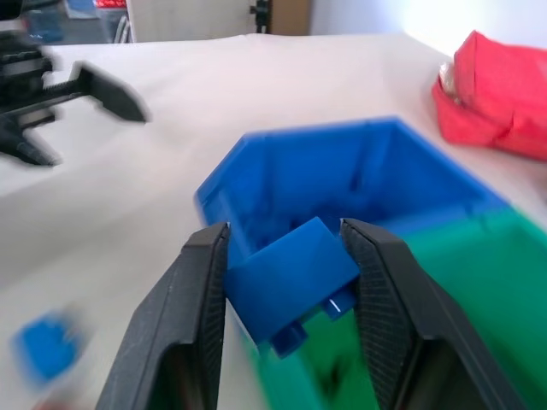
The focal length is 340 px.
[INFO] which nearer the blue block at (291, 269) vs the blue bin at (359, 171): blue block
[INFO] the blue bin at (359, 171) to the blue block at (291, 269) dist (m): 0.223
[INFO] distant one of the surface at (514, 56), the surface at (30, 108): surface at (514, 56)
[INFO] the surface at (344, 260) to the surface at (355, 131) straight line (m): 0.200
